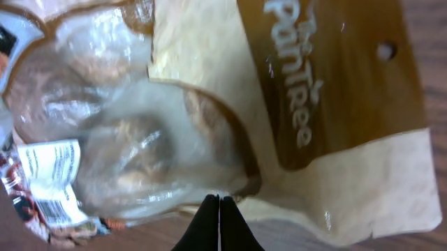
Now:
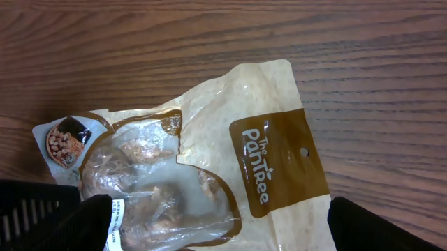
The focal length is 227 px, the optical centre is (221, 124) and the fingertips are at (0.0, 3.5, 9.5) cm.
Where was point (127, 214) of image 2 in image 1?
[85, 162]
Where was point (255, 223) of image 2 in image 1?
[286, 179]
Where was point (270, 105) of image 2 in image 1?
out of view
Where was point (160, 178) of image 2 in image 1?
[131, 107]
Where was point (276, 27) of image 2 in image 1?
out of view
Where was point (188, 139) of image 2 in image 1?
[163, 35]
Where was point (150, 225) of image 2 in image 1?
[113, 179]
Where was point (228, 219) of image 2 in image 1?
[236, 170]
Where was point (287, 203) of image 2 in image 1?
[345, 144]
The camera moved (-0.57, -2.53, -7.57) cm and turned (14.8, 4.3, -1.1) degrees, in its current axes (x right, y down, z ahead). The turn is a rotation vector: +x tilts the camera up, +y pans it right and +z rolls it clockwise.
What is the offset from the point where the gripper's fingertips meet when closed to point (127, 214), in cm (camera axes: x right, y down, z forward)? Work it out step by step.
In image 1: (85, 162)
Lens distortion: small
Corrected for the turn = (85, 162) rotated by (-14.8, -4.3, 1.1) degrees = (46, 227)
Shift in x = 46 - 127 = -81 px
Pixels from centre = 46 - 221 = -175 px
Depth = (focal length * move right - pixels from centre * move ahead) / shift = (227 * (-0.57) - (-175) * (-7.57)) / (-81) = (-129.39 - 1324.75) / (-81) = -1454.14 / (-81) = 18.0 cm
Right of the camera = (x - centre x) * depth / focal length = (127 - 221) * 18.0 / 227 = -7.5 cm
Down from the camera = (y - centre y) * depth / focal length = (214 - 124) * 18.0 / 227 = 7.1 cm
From the fingertips = (right, down, depth) - fingertips = (-7.5, 7.1, 18.0) - (0.0, 3.5, 9.5) = (-7.5, 3.6, 8.5) cm
Between the fingers? no
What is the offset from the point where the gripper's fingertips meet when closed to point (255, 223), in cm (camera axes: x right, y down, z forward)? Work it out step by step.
In image 1: (286, 179)
Lens distortion: small
Corrected for the turn = (286, 179) rotated by (-14.8, -4.3, 1.1) degrees = (272, 246)
Shift in y = 246 - 223 = 23 px
Pixels from centre = 246 - 124 = 122 px
Depth = (focal length * move down - pixels from centre * move ahead) / shift = (227 * (-2.53) - 122 * (-7.57)) / 23 = (-574.31 - (-923.54)) / 23 = 349.23 / 23 = 15.2 cm
Right of the camera = (x - centre x) * depth / focal length = (255 - 221) * 15.2 / 227 = 2.3 cm
Down from the camera = (y - centre y) * depth / focal length = (223 - 124) * 15.2 / 227 = 6.6 cm
From the fingertips = (right, down, depth) - fingertips = (2.3, 6.6, 15.2) - (0.0, 3.5, 9.5) = (2.3, 3.1, 5.7) cm
Between the fingers? no
